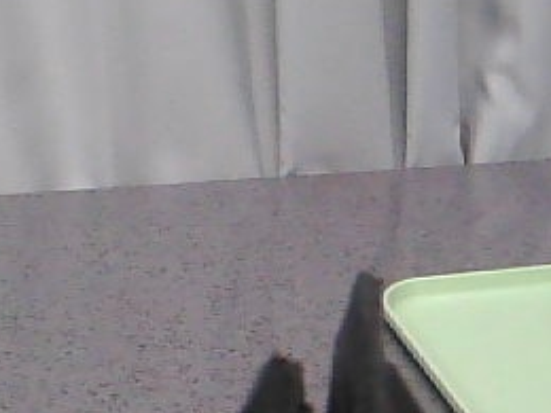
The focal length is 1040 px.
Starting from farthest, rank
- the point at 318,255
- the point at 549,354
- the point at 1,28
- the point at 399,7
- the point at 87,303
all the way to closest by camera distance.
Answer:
1. the point at 399,7
2. the point at 1,28
3. the point at 318,255
4. the point at 87,303
5. the point at 549,354

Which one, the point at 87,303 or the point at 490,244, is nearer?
the point at 87,303

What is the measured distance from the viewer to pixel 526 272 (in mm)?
637

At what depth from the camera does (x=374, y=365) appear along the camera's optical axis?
112 mm

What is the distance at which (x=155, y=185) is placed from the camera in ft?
2.682

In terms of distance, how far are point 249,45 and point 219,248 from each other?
0.187m

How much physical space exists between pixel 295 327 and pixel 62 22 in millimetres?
314

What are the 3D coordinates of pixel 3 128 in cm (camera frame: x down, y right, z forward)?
(-5.8, -20.1, 78.6)

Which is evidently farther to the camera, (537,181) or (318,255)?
(537,181)

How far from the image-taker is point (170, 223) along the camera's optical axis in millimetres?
742

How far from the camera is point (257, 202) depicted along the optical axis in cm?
78.6

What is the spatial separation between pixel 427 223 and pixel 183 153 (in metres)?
0.205

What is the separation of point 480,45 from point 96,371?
1.535ft

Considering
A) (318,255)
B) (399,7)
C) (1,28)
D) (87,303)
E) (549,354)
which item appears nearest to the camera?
(549,354)

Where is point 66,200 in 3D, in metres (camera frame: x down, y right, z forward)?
(-0.005, -0.155, 0.785)

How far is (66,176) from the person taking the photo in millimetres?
811

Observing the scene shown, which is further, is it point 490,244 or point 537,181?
point 537,181

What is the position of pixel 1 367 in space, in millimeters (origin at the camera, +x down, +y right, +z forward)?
(83, -142, 551)

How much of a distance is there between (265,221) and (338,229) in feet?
0.173

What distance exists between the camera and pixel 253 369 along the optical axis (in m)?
0.548

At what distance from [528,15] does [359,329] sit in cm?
77.1

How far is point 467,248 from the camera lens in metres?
0.707

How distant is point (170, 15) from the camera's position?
782mm
